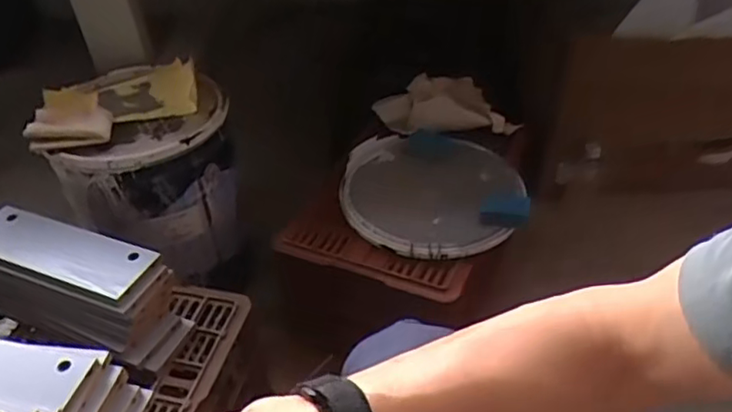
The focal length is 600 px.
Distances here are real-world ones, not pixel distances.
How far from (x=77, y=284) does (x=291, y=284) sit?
0.424 m

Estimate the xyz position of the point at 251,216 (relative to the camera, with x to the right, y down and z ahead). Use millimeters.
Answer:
(-273, 25, 1428)

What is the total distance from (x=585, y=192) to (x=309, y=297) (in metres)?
0.569

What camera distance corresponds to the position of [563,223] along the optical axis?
3.966ft

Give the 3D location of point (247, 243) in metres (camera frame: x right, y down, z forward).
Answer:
(-0.200, 0.063, 1.018)

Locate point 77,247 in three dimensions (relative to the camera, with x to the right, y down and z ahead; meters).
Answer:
(-0.361, 0.051, 0.751)

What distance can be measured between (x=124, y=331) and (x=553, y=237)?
0.846 metres

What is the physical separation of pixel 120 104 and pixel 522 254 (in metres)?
0.806

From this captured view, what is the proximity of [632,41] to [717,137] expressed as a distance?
0.978 ft

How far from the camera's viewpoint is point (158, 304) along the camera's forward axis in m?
0.753

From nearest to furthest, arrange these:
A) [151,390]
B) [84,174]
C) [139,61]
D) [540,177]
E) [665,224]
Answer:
1. [151,390]
2. [84,174]
3. [139,61]
4. [540,177]
5. [665,224]

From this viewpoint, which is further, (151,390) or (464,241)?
(464,241)

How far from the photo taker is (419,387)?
33.2 cm

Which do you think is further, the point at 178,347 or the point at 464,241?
the point at 464,241

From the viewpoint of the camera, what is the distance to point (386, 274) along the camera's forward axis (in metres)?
0.842

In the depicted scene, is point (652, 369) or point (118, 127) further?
point (118, 127)

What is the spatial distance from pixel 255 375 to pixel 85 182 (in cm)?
39.4

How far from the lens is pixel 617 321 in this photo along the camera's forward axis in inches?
13.76

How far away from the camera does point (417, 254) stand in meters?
0.855

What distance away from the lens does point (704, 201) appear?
120.6 centimetres

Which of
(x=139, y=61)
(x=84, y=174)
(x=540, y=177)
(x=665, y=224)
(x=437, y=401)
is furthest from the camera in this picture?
(x=665, y=224)

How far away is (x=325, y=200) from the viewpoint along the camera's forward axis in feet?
4.388

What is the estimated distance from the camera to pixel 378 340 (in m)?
0.460
